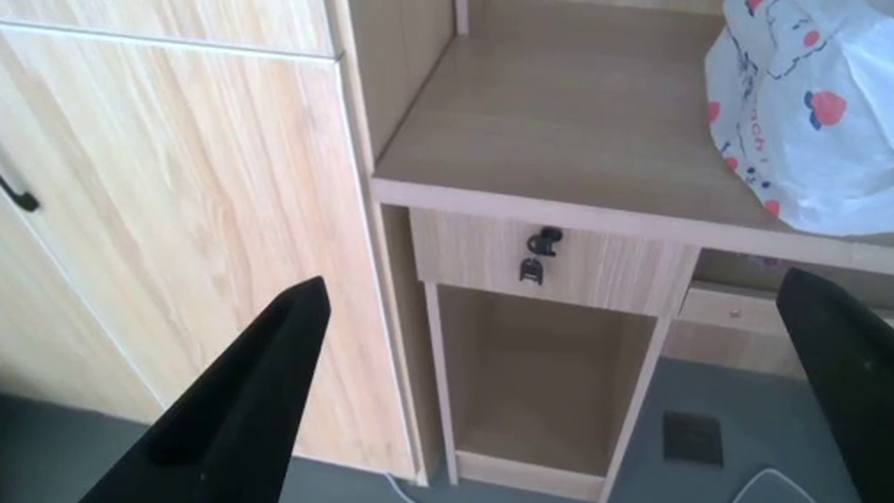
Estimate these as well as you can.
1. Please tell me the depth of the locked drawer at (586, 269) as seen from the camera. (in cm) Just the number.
57.6
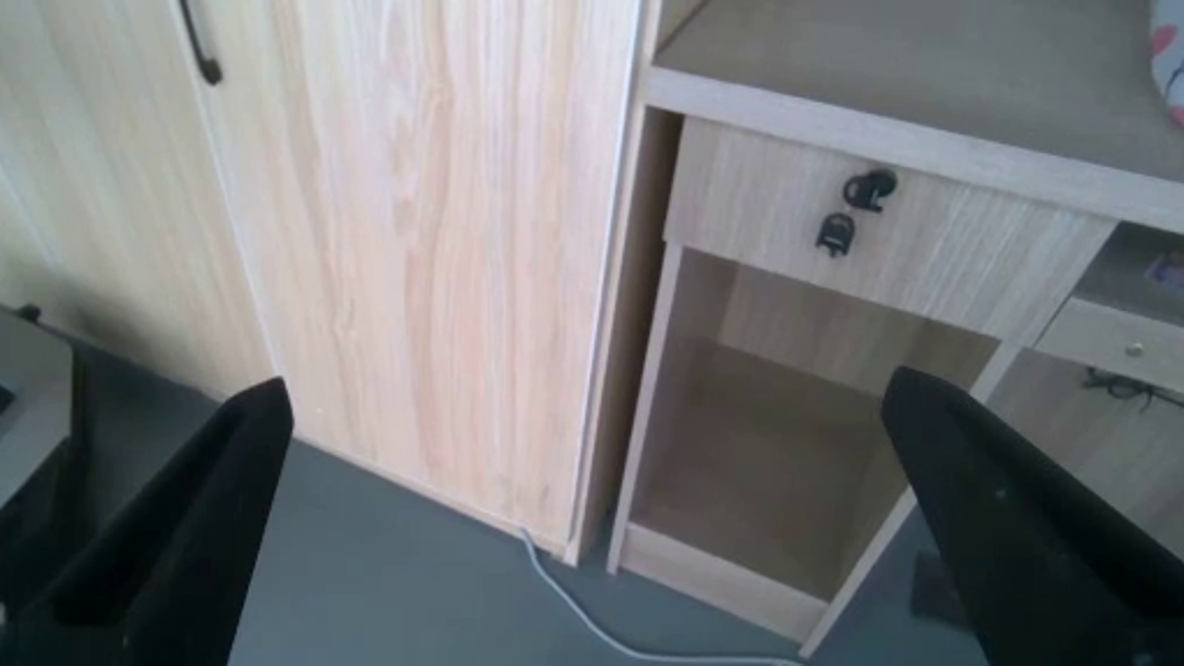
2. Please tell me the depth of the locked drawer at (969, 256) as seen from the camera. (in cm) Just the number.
52.4
